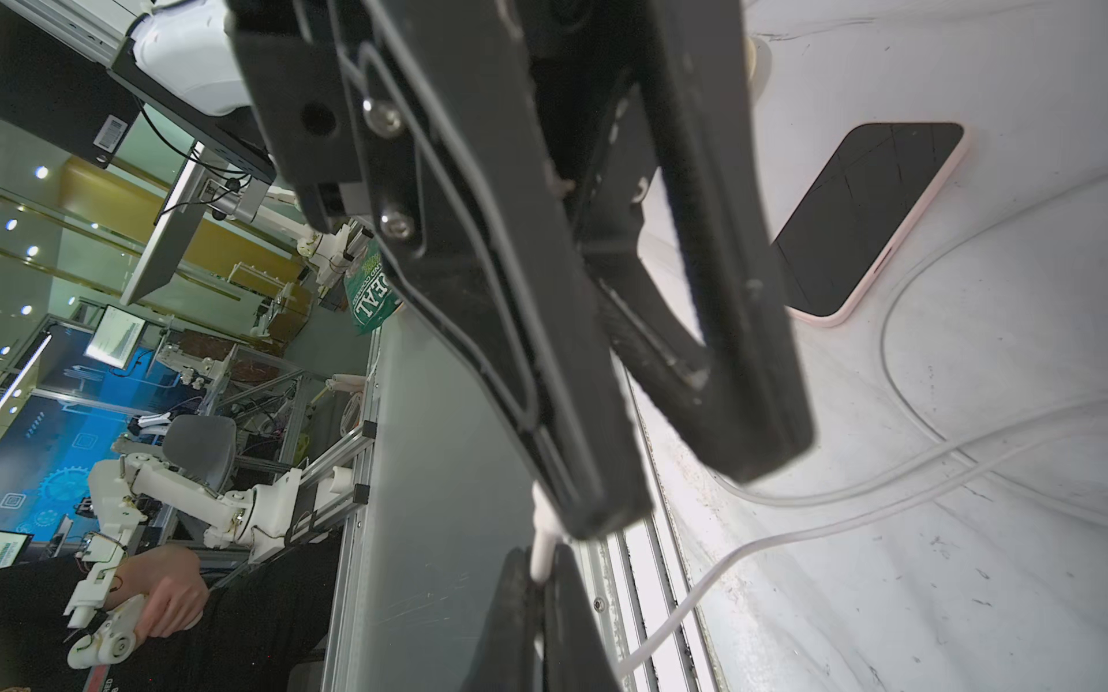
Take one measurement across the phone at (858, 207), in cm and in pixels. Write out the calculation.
Real span ≈ 8.2 cm
Endpoints: (816, 177), (903, 239)
Apparent span = √((903 − 816)² + (239 − 177)²) = 107 px
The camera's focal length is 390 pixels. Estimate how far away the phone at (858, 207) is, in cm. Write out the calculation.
Depth = focal length × real span / apparent span = 390 × 8.2 / 107 = 29.9 cm
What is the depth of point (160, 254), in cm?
73.3
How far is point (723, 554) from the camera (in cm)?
27.6
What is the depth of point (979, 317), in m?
0.227
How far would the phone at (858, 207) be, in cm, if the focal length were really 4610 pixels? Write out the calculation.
Depth = focal length × real span / apparent span = 4610 × 8.2 / 107 = 353.3 cm
